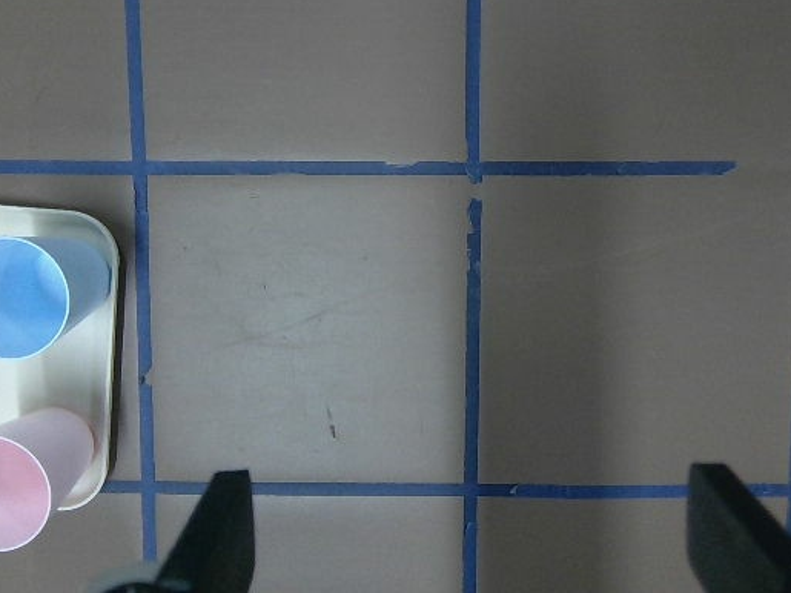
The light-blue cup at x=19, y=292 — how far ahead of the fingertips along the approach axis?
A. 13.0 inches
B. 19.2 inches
A. 13.0 inches
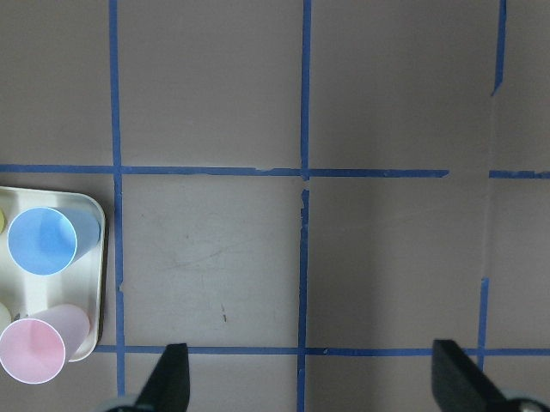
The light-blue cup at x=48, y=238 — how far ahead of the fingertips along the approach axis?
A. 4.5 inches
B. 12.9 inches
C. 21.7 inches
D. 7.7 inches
B. 12.9 inches
